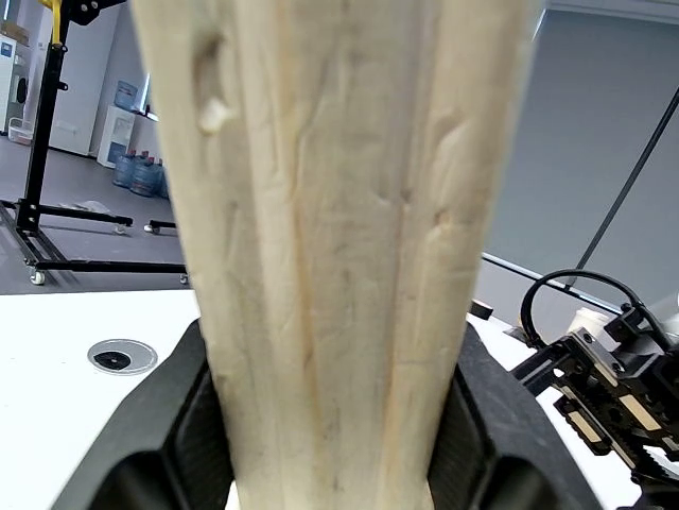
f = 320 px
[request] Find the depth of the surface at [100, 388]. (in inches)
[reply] 10.6 inches.
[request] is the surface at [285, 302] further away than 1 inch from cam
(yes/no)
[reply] Yes.
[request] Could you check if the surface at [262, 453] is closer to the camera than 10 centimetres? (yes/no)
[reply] Yes.
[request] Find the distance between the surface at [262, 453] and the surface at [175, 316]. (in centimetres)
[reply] 39.9 centimetres.
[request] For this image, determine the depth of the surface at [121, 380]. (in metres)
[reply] 0.286 metres.
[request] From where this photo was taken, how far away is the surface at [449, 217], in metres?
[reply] 0.049 metres.
